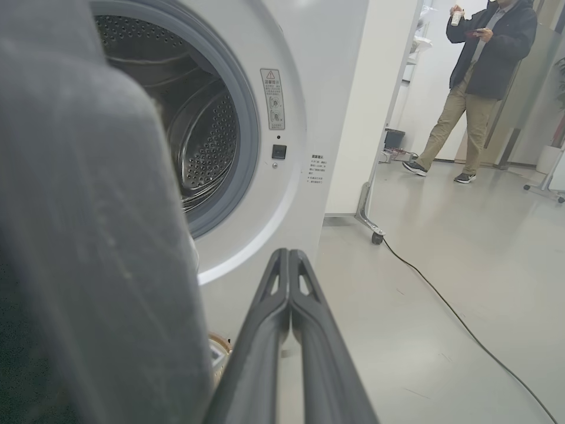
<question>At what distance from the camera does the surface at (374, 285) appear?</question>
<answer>Approximately 1010 mm.</answer>
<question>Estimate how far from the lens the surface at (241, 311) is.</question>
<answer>Approximately 514 mm.</answer>
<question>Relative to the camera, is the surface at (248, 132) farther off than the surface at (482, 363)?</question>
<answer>No.</answer>
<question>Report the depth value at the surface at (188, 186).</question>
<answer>Approximately 458 mm.</answer>
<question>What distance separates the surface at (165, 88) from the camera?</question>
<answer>Approximately 381 mm.</answer>
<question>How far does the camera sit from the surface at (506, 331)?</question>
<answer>Approximately 872 mm.</answer>
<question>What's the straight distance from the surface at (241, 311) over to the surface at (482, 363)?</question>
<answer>Approximately 688 mm.</answer>
